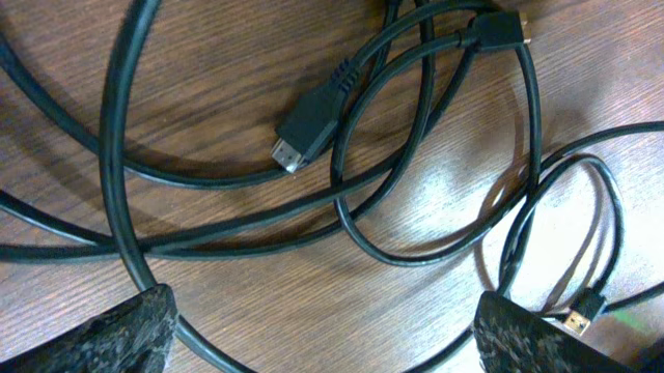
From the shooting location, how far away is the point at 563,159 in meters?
0.212

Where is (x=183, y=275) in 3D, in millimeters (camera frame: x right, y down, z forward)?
(-68, 40, 151)

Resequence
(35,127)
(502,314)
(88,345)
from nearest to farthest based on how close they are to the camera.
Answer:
(88,345), (502,314), (35,127)

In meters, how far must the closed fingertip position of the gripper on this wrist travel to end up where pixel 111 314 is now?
0.053

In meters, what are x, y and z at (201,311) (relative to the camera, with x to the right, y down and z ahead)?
(-0.062, 0.058, 0.158)

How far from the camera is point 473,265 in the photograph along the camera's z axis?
0.209 meters

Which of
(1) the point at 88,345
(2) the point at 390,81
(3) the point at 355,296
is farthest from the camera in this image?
(3) the point at 355,296

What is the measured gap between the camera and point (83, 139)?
0.407 feet

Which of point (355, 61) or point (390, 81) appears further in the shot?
point (390, 81)

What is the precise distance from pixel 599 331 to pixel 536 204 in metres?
0.158

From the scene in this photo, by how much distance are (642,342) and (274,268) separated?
1.138 ft

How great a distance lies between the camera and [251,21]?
137mm

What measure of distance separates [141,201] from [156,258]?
0.025 m

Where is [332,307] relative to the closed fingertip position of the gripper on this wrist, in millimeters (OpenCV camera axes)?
(0, 31, 86)

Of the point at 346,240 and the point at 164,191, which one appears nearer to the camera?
the point at 164,191

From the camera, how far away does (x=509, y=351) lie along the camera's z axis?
3.18 inches

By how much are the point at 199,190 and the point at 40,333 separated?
0.086 m

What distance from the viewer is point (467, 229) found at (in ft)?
0.658

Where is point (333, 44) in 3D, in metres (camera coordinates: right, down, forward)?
(0.000, -0.064, 0.150)

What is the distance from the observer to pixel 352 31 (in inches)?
5.97

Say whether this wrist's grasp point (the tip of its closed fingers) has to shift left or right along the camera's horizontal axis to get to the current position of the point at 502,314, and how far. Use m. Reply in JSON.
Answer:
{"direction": "right", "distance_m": 0.043}

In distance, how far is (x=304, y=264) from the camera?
170 mm

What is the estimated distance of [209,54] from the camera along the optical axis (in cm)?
13.5

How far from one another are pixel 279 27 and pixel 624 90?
0.227 meters

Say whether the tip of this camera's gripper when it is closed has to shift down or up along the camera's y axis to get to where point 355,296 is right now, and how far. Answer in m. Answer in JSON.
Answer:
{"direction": "down", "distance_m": 0.026}

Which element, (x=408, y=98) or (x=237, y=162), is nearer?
(x=237, y=162)

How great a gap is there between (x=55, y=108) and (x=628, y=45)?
306 mm
